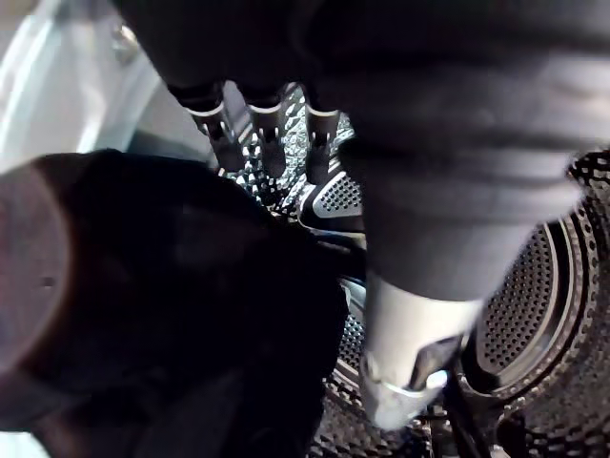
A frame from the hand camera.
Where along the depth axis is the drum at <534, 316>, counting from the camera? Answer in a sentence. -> From the viewpoint of this photo, the drum at <534, 316> is 45 cm away.
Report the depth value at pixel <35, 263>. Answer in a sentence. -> The estimated depth of pixel <35, 263> from the camera is 7 cm.
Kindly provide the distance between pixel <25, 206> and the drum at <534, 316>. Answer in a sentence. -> The actual distance between pixel <25, 206> and the drum at <534, 316> is close to 57 cm.
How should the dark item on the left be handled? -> Grip firmly, pull out slowly
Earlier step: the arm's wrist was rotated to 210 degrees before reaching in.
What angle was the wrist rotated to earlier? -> 210 degrees
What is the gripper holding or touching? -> It seems to be gripping a dark, cloth-like item at the left, though the view is too dark to be certain.
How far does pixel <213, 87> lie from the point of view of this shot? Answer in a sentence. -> The range from the camera to pixel <213, 87> is 10 cm.
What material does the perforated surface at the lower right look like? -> Metal
